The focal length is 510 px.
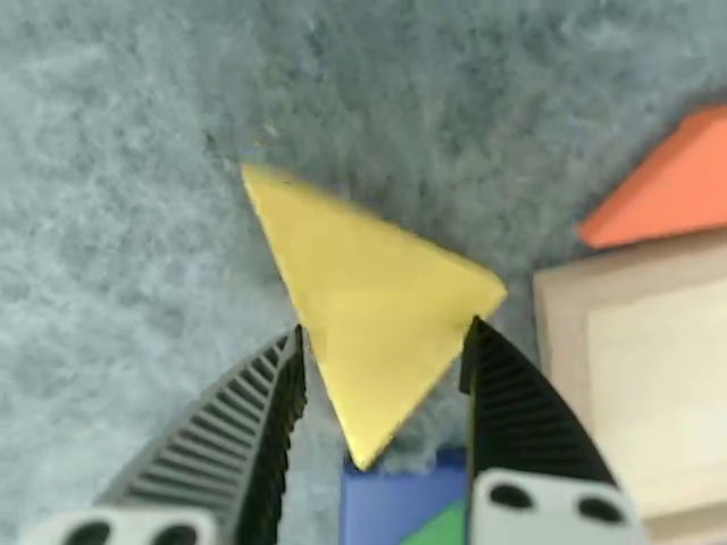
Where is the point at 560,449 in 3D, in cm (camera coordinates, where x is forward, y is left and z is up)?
(8.5, -3.3, -2.9)

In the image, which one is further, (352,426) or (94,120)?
(352,426)

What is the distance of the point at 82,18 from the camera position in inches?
4.29

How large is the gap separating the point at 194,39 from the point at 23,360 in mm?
103

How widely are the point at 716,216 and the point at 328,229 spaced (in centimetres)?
9.4

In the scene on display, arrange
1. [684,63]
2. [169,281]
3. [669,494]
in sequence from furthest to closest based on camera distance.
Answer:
1. [669,494]
2. [169,281]
3. [684,63]

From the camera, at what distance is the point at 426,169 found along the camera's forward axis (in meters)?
0.126

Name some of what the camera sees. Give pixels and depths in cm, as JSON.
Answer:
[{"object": "yellow triangle", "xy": [369, 308], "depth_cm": 13.2}]

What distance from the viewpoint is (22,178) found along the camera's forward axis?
4.85 inches

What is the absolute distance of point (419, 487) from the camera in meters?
0.163

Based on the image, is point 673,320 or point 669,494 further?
point 669,494

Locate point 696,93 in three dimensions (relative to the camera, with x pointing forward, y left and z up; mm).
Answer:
(119, -78, 42)

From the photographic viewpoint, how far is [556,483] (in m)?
0.077

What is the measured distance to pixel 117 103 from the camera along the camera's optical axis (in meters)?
0.117

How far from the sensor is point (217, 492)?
0.259 ft

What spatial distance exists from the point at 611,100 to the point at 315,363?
10.1 cm

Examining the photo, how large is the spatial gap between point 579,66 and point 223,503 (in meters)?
0.114

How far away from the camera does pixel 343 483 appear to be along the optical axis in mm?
165
